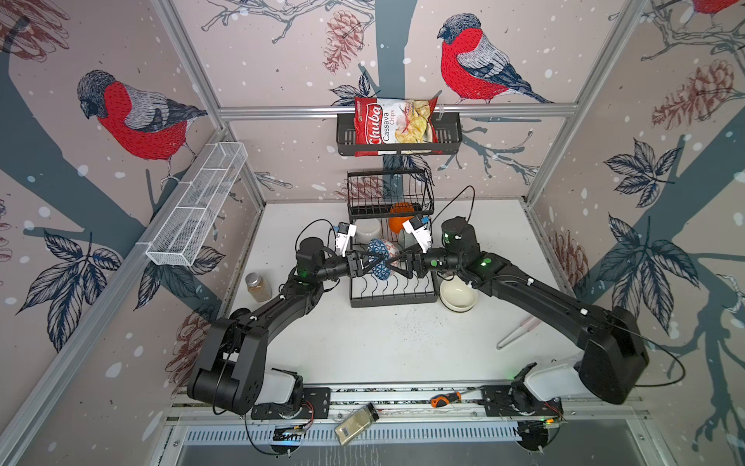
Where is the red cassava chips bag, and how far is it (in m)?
(395, 126), 0.887 m
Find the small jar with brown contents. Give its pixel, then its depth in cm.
(253, 281), 86.0 cm
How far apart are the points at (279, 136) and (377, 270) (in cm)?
63.3
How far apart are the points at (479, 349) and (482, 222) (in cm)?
51.0
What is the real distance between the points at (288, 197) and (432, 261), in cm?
82.3
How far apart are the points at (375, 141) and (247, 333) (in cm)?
64.7
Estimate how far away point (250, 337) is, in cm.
44.9
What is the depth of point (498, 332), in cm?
86.9
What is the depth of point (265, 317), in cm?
50.4
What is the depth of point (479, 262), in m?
0.608
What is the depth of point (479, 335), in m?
0.862
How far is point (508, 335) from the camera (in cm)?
85.8
